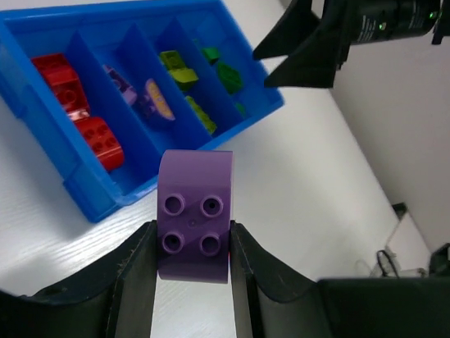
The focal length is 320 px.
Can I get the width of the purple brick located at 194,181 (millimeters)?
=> I'd put it at 31 mm.
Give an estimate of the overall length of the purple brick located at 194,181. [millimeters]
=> It comes to about 57 mm.
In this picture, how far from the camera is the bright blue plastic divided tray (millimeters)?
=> Its depth is about 407 mm.
